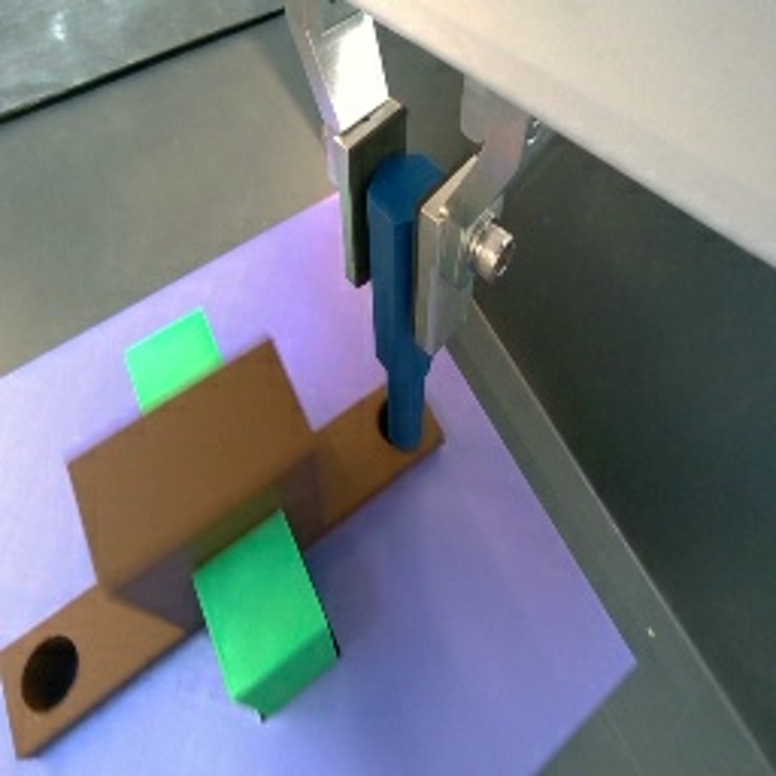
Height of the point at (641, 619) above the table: 0mm
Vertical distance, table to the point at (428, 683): 53mm
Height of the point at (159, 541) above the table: 131mm
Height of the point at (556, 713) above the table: 54mm
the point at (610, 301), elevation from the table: 63mm
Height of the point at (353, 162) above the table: 164mm
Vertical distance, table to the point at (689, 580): 17mm
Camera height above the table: 251mm
